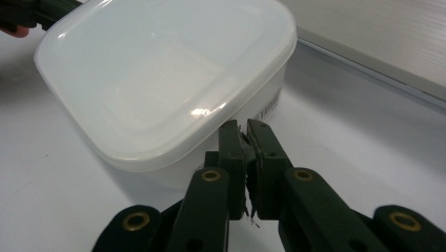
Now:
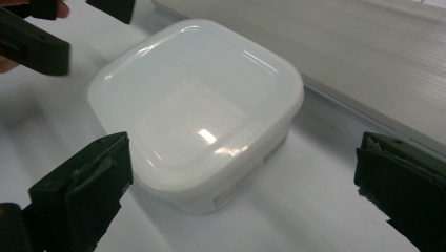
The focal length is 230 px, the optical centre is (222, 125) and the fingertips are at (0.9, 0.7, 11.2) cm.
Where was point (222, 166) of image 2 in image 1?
[199, 125]
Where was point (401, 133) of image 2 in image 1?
[410, 86]
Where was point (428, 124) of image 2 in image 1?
[443, 72]
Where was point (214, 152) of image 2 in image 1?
[189, 110]
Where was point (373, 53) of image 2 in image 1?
out of view
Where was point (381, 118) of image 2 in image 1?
[387, 70]
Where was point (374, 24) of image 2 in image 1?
out of view
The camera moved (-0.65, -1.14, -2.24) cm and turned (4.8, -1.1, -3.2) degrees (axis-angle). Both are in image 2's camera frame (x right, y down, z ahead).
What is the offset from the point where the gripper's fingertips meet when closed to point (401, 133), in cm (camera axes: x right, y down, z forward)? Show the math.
Same point in image 1: (410, 86)
Lens distortion: small
Without the rotation = (410, 86) rotated by (-4.8, 1.1, 3.2) degrees = (417, 116)
Shift in y = 116 − 133 = -17 px
Pixels from centre = 116 − 125 = -9 px
Depth = (focal length × move down − pixels from centre × move ahead) ÷ shift = (230 × (-1.14) − (-9) × (-2.24)) ÷ (-17) = (-262.2 − 20.16) ÷ (-17) = -282.36 ÷ (-17) = 16.6 cm
Right of the camera ≈ 13.1 cm
Down from the camera ≈ 0.6 cm
From the fingertips = (right, down, depth) − fingertips = (13.1, 0.6, 16.6) − (0.9, 0.7, 11.2) = (12.2, -0.1, 5.4) cm
Between the fingers? no
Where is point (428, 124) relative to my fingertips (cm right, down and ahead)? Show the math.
Same point in image 1: (443, 72)
Lens distortion: small
Without the rotation = (443, 72) rotated by (-4.8, 1.1, 3.2) degrees = (451, 104)
Shift in x = 451 − 428 = 23 px
Pixels from centre = 451 − 222 = 229 px
Depth = (focal length × move right − pixels from centre × move ahead) ÷ shift = (230 × (-0.65) − 229 × (-2.24)) ÷ 23 = (-149.5 − (-512.96)) ÷ 23 = 363.46 ÷ 23 = 15.8 cm
Right of the camera ≈ 14.3 cm
Down from the camera ≈ -0.1 cm
From the fingertips = (right, down, depth) − fingertips = (14.3, -0.1, 15.8) − (0.9, 0.7, 11.2) = (13.4, -0.8, 4.6) cm
Between the fingers? no
